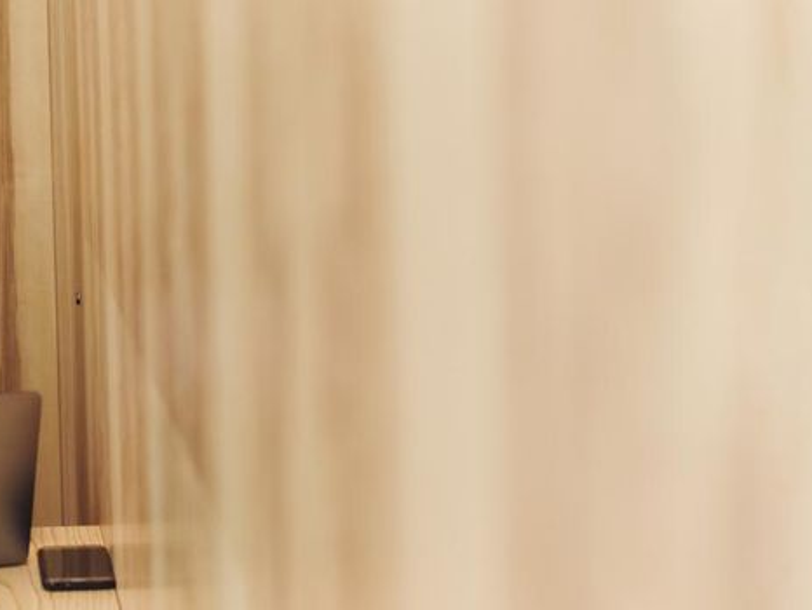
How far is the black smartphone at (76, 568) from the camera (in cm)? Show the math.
Edge pixels: (38, 570), (114, 566)
Actual span across the view ≈ 8.3 cm
Apparent span = √((114 - 38)² + (570 - 566)²) = 76 px
Focal length ≈ 1630 px
Distance = focal length × actual span / apparent span = 1630 × 8.3 / 76 = 178.0 cm
